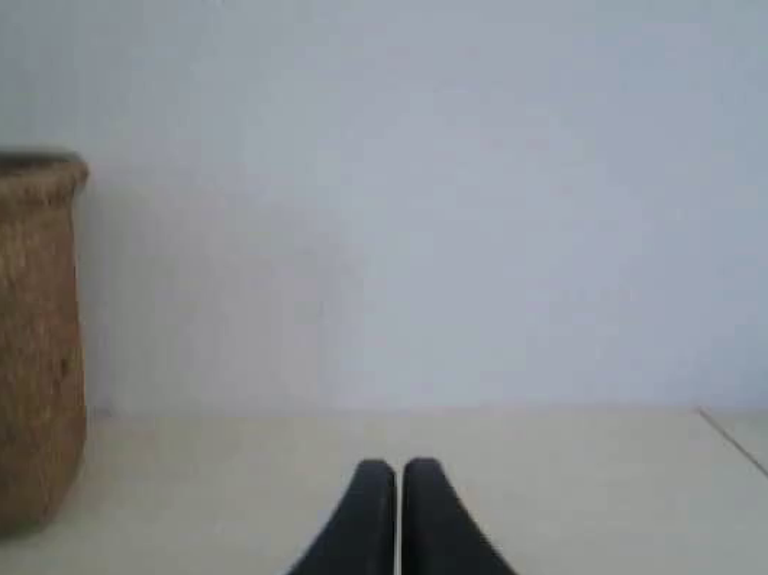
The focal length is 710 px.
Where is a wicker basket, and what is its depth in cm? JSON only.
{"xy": [5, 348], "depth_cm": 46.6}
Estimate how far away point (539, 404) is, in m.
0.709
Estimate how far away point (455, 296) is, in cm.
65.6
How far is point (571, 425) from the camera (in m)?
0.681
